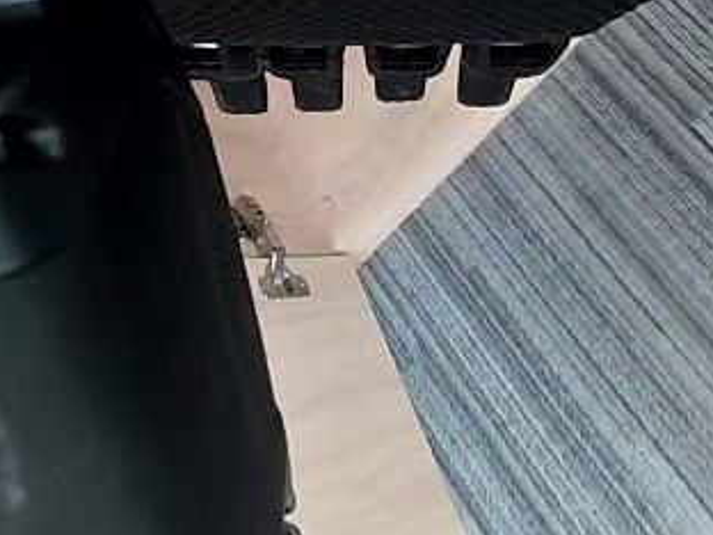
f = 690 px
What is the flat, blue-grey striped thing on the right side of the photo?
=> It looks like a carpeted floor.
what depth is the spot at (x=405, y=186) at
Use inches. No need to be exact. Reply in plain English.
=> The estimated depth of the spot at (x=405, y=186) from the camera is 26 inches.
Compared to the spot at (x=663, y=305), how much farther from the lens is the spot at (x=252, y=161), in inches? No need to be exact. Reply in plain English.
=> Along the optical axis, the spot at (x=252, y=161) is offset behind the spot at (x=663, y=305) by 3 inches.
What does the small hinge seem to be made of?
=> It seems to be made of metal.
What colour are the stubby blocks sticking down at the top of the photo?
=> Black
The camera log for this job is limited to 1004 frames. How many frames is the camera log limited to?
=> 1004 frames
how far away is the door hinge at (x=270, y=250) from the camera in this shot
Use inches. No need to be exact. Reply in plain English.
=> Measured from the camera, the door hinge at (x=270, y=250) is 24 inches away.
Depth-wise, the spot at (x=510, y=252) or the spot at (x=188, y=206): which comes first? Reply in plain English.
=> Measured from the camera, the closer of the spot at (x=510, y=252) and the spot at (x=188, y=206) is the spot at (x=188, y=206).
